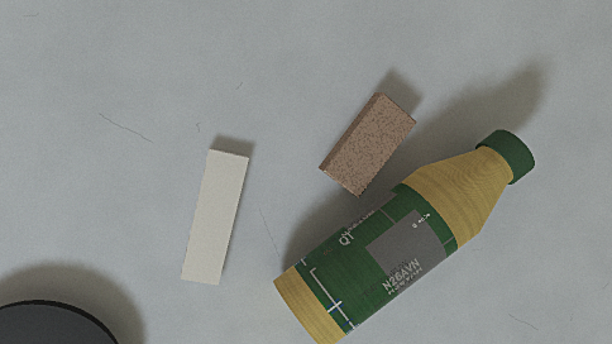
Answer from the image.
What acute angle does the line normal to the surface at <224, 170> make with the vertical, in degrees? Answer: 0
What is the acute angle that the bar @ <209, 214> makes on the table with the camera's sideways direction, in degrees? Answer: 75
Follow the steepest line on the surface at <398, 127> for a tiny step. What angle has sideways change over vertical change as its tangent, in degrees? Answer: 90
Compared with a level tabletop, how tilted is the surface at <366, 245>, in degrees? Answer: 47
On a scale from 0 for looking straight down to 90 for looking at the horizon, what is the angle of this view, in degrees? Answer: 18
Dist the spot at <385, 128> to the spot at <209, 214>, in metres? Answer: 0.112
